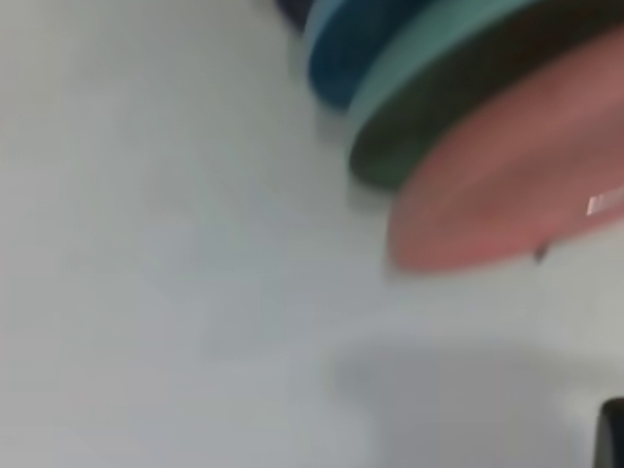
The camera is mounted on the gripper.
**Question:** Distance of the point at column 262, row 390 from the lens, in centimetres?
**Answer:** Roughly 50.1 centimetres

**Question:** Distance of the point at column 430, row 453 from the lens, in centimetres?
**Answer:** Roughly 48.4 centimetres

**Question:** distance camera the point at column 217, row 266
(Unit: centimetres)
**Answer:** Roughly 51.1 centimetres

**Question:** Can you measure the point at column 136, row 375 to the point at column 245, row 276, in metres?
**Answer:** Roughly 0.069 metres

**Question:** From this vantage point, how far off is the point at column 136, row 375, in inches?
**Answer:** Roughly 20.2 inches

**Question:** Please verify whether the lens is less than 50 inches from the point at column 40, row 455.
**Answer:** Yes

